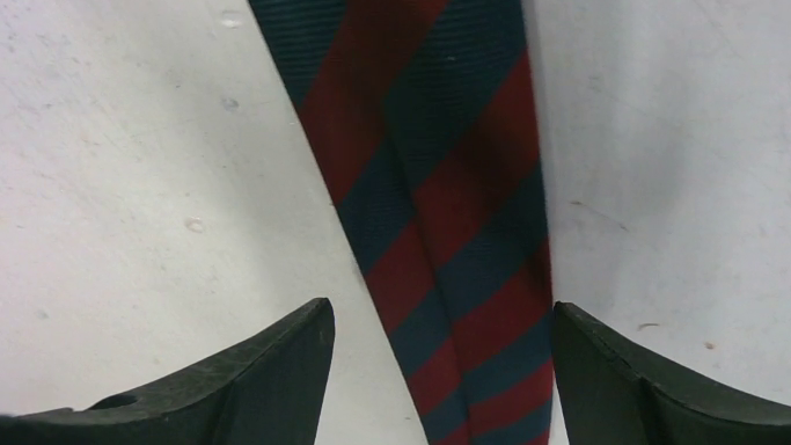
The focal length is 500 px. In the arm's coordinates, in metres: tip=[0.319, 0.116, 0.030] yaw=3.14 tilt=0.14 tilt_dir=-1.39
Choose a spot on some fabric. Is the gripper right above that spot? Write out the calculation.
Fabric: at (397, 46)
Going straight down, the gripper lands at: (441, 284)
Offset right in the image ≈ -0.009 m
Offset up in the image ≈ 0.073 m
Image right, in the arm's axes = (cos(yaw), sin(yaw)) = (cos(3.14), sin(3.14)) = (-1.000, 0.002)
Image up, in the arm's axes = (-sin(yaw), cos(yaw)) = (-0.002, -1.000)
Move = offset right × image right + offset up × image up = -0.009 × (-1.000, 0.002) + 0.073 × (-0.002, -1.000) = (0.009, -0.073) m
Target = tip + move = (0.319, 0.116) + (0.009, -0.073) = (0.328, 0.043) m
Length of the move = √(0.009² + (-0.073)²) = 0.074 m
Lined up (within 0.02 m)? 0.074 ≥ 0.02, so no
